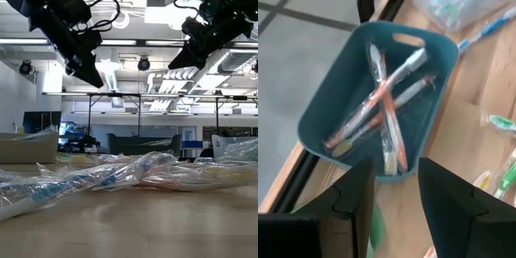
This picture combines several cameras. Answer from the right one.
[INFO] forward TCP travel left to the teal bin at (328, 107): 19.9 centimeters
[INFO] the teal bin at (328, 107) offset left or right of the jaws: left: 7.4 centimeters
